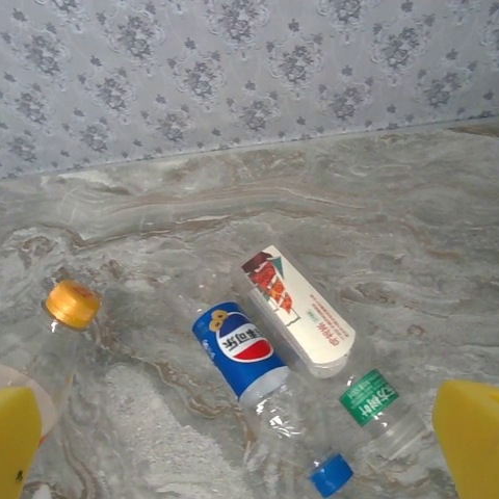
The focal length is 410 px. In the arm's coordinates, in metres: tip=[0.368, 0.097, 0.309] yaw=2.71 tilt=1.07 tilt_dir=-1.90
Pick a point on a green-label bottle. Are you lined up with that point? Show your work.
Green-label bottle: pixel (374, 400)
Where the gripper would land if lowered straight down: (310, 498)
Offset right in the picture ≈ 0.060 m
Offset up in the picture ≈ 0.059 m
Picture right, in the arm's axes = (cos(yaw), sin(yaw)) = (cos(2.71), sin(2.71)) = (-0.908, 0.418)
Picture up, in the arm's axes = (-sin(yaw), cos(yaw)) = (-0.418, -0.908)
Move = offset right × picture right + offset up × picture up = 0.060 × (-0.908, 0.418) + 0.059 × (-0.418, -0.908) = (-0.079, -0.028) m
New position = tip + move = (0.368, 0.097) + (-0.079, -0.028) = (0.289, 0.069) m
Distance to move = √((-0.079)² + (-0.028)²) = 0.084 m
Lined up (within 0.02 m)? 0.084 ≥ 0.02, so no
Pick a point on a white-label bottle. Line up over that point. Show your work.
White-label bottle: pixel (298, 311)
Where the gripper would land if lowered straight down: (310, 498)
Offset right in the picture ≈ 0.011 m, ignoring height (the point only appears left of the landing spot because of the viewpoint)
Offset up in the picture ≈ 0.132 m
Picture right, in the arm's axes = (cos(yaw), sin(yaw)) = (cos(2.71), sin(2.71)) = (-0.908, 0.418)
Picture up, in the arm's axes = (-sin(yaw), cos(yaw)) = (-0.418, -0.908)
Move = offset right × picture right + offset up × picture up = 0.011 × (-0.908, 0.418) + 0.132 × (-0.418, -0.908) = (-0.065, -0.115) m
New position = tip + move = (0.368, 0.097) + (-0.065, -0.115) = (0.303, -0.018) m
Distance to move = √((-0.065)² + (-0.115)²) = 0.132 m
Lined up already (within 0.02 m)? 0.132 ≥ 0.02, so no
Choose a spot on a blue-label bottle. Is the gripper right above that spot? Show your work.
Blue-label bottle: pixel (238, 350)
Where the gripper would land if lowered straight down: (310, 498)
Offset right in the picture ≈ -0.042 m
Offset up in the picture ≈ 0.104 m
Picture right, in the arm's axes = (cos(yaw), sin(yaw)) = (cos(2.71), sin(2.71)) = (-0.908, 0.418)
Picture up, in the arm's axes = (-sin(yaw), cos(yaw)) = (-0.418, -0.908)
Move = offset right × picture right + offset up × picture up = -0.042 × (-0.908, 0.418) + 0.104 × (-0.418, -0.908) = (-0.005, -0.112) m
New position = tip + move = (0.368, 0.097) + (-0.005, -0.112) = (0.363, -0.015) m
Distance to move = √((-0.005)² + (-0.112)²) = 0.112 m
Lined up (within 0.02 m)? 0.112 ≥ 0.02, so no
